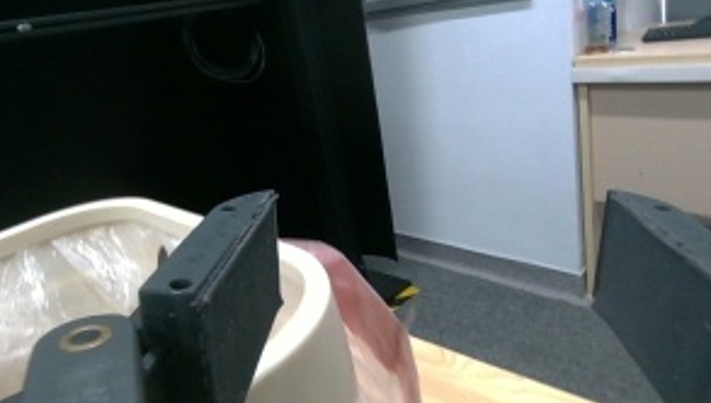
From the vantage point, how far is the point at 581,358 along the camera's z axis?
137.7 centimetres

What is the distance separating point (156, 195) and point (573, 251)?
1254 millimetres

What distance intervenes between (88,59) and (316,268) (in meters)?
1.380

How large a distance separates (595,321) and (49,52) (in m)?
1.592

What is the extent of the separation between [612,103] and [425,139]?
0.653m

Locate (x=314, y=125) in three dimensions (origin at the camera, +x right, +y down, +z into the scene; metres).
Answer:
(-0.127, -0.241, 1.668)

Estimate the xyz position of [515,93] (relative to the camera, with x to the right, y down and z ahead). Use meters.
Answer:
(0.476, -0.321, 1.528)

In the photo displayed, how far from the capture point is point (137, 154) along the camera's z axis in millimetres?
1459

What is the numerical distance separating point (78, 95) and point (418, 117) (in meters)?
1.024

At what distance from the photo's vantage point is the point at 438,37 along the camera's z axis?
1640mm

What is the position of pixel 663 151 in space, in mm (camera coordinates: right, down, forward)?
(806, -130, 1317)

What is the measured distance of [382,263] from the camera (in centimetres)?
195.6

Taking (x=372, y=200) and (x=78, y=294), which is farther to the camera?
(x=372, y=200)

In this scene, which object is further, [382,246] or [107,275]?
[382,246]

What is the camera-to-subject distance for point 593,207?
1.519 metres

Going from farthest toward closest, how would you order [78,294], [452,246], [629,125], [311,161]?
[452,246] → [311,161] → [629,125] → [78,294]

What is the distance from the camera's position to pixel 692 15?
1812 millimetres

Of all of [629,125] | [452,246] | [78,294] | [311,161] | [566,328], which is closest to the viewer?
[78,294]

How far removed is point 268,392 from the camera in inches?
3.88

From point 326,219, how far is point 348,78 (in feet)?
1.589

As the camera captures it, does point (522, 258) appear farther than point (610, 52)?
Yes

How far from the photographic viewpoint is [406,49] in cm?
174.6

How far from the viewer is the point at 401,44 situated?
5.735ft
